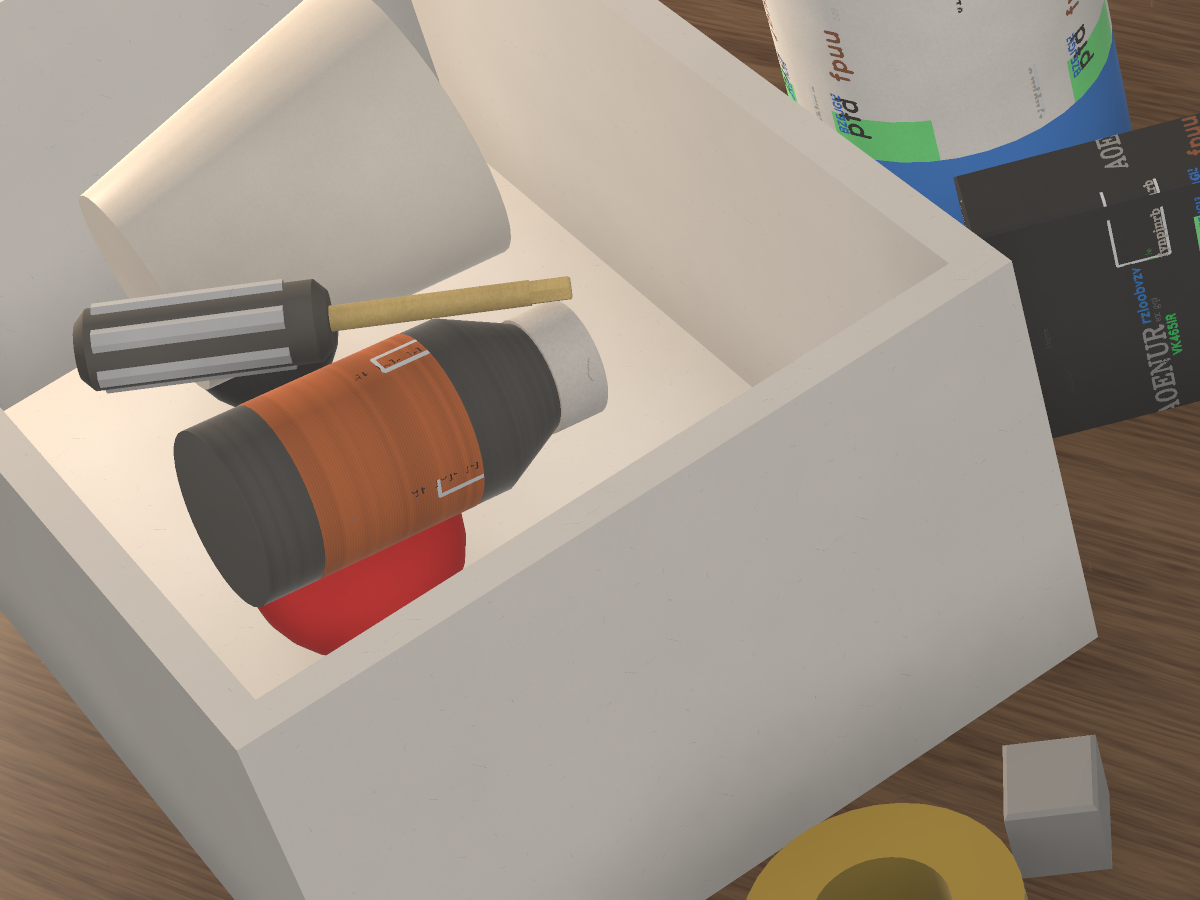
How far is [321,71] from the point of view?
0.955 metres

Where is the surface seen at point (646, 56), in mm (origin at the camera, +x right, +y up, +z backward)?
(11, 96, -929)

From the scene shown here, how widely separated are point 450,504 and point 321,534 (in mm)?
36

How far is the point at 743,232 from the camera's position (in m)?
0.937

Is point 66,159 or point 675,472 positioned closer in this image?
point 675,472

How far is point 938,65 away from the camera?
965mm

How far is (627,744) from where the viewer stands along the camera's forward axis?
83.7 centimetres

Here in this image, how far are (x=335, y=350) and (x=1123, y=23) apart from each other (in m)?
0.243

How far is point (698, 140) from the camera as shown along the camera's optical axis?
36.57 inches

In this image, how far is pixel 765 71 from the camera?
1100mm

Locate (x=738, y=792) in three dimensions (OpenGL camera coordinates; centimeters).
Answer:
(3.2, -7.8, -86.4)

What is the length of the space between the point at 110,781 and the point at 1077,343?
26.5cm

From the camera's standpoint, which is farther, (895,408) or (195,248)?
(195,248)

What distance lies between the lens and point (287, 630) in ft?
3.073

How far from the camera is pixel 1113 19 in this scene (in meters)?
1.078

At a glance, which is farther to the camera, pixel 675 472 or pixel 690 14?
pixel 690 14

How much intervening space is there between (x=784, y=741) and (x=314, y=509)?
12.0 cm
